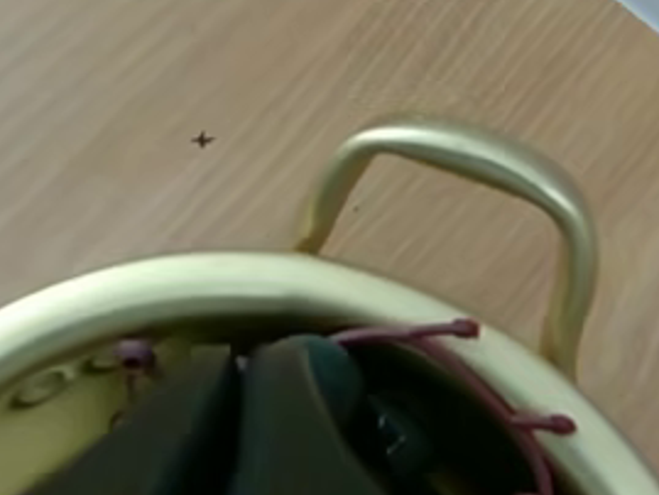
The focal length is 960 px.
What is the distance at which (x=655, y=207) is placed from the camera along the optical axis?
25.4cm

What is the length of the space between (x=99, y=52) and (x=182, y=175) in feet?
0.149

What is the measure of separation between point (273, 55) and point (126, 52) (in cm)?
4.2

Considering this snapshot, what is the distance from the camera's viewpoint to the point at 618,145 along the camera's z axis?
260 millimetres

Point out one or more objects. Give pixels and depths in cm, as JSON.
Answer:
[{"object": "reddish grape stem", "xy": [527, 437], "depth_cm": 16.3}]

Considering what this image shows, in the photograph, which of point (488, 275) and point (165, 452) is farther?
point (488, 275)

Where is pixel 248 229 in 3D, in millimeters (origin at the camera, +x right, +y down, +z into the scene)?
(-21, -5, 251)

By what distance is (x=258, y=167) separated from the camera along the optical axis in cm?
25.6

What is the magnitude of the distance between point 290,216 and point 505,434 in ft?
0.343

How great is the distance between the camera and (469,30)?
27.0cm

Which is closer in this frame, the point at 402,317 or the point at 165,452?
the point at 165,452

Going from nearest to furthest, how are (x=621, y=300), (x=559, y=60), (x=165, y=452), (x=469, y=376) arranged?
(x=165, y=452) < (x=469, y=376) < (x=621, y=300) < (x=559, y=60)

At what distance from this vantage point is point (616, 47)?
0.882 ft

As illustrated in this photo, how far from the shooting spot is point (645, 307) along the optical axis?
24.6 cm

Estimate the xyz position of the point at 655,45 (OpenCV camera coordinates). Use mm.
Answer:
(95, -58, 269)

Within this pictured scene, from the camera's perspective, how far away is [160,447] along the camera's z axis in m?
0.089

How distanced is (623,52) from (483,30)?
0.041 m

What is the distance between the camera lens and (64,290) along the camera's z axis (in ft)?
0.563
